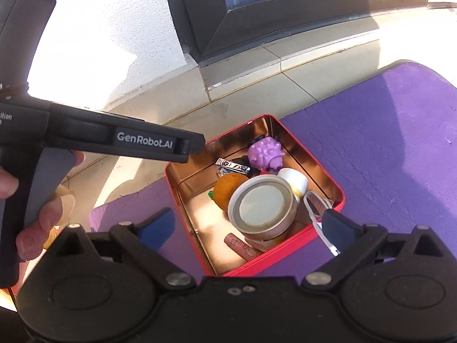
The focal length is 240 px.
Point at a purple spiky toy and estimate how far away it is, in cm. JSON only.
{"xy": [265, 154], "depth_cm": 32.8}
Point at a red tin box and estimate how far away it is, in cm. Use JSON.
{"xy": [334, 184], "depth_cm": 27.1}
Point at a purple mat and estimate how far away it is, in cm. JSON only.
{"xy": [413, 136], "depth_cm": 36.7}
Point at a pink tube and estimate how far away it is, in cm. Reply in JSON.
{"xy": [240, 247], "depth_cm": 27.8}
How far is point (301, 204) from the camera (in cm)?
28.5
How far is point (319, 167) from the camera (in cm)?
28.8
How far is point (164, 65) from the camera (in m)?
0.437
